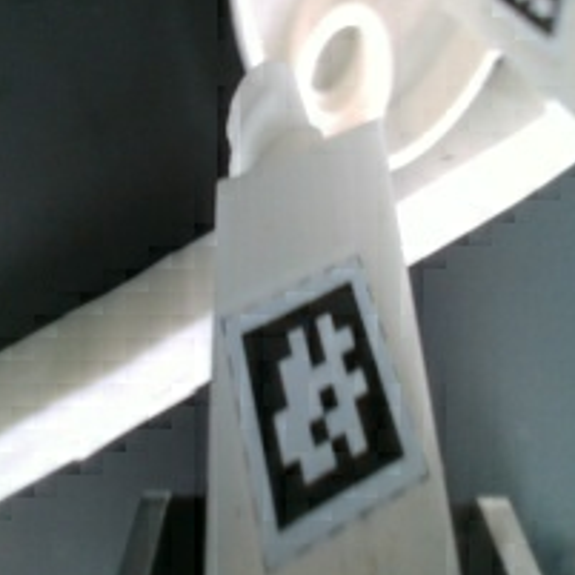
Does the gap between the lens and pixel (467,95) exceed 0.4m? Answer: nope
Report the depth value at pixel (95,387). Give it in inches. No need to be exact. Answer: Close to 7in.
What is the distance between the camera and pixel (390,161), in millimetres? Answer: 168mm, roughly.
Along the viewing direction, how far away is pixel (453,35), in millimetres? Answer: It's roughly 167mm from the lens.
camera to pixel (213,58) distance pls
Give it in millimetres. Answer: It's 172mm away.
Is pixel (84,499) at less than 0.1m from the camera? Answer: nope
